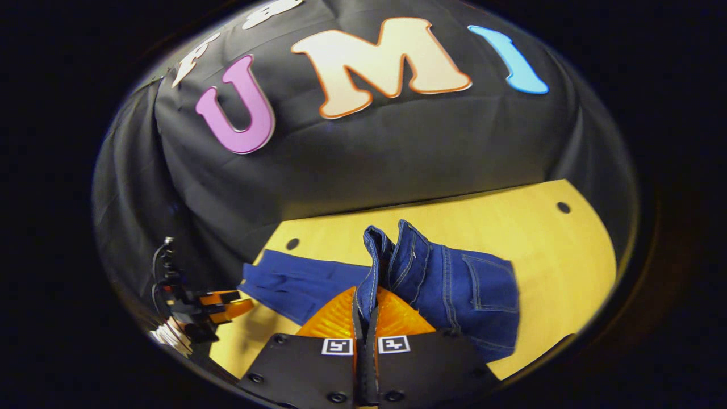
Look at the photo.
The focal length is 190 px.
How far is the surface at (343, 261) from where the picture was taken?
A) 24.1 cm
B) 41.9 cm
B)
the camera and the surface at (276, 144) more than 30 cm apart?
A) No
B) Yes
B)
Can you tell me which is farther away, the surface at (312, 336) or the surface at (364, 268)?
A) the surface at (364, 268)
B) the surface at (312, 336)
A)
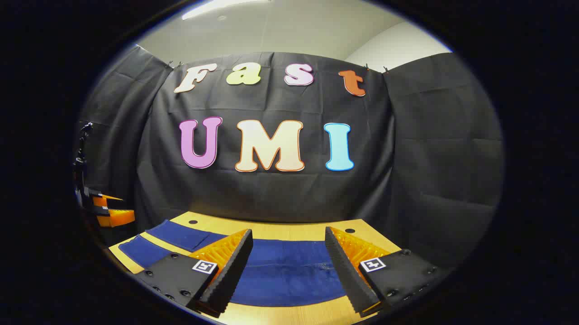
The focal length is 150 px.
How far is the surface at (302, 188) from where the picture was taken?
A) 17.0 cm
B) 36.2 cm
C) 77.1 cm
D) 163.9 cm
C)
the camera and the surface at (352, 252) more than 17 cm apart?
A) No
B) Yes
A)
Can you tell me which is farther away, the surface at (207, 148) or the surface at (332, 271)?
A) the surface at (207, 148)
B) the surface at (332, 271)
A)
